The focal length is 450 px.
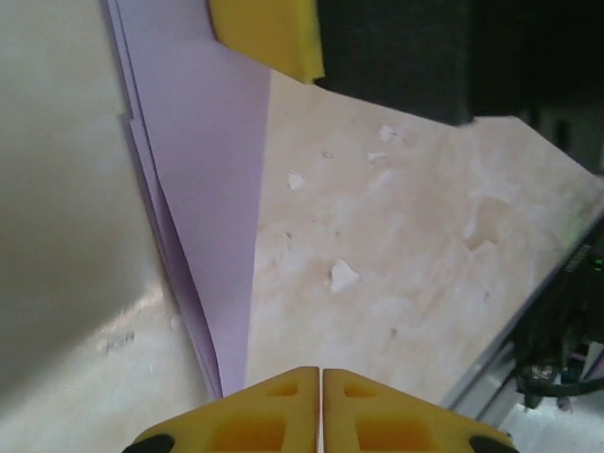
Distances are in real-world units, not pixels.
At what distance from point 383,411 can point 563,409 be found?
0.38 m

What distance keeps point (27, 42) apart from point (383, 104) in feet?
0.25

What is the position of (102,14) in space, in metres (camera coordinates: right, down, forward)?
(-0.045, -0.048, 0.102)

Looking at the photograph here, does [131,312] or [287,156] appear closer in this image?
[131,312]

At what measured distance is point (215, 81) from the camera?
0.401 ft

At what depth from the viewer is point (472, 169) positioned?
0.22 metres

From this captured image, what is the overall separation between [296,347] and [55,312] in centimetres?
7.8

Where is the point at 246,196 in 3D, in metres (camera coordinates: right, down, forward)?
(-0.016, -0.009, 0.134)

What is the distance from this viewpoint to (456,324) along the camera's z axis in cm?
22.8

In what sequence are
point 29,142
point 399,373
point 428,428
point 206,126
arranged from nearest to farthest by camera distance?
point 428,428 < point 29,142 < point 206,126 < point 399,373

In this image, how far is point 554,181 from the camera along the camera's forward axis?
287 mm

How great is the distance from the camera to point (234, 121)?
12.8cm

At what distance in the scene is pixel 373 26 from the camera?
0.09 m

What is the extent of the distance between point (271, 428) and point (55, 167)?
73mm

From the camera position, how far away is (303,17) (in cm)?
9.3

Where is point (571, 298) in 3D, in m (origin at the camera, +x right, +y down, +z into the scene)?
(0.192, 0.051, 0.309)

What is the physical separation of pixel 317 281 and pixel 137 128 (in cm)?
7.9

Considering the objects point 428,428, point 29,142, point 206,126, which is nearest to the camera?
point 428,428

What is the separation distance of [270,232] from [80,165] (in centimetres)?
5.8

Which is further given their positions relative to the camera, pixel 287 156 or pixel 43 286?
pixel 287 156

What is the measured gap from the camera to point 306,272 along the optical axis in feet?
0.50

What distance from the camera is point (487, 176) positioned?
227 mm

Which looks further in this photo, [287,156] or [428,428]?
[287,156]
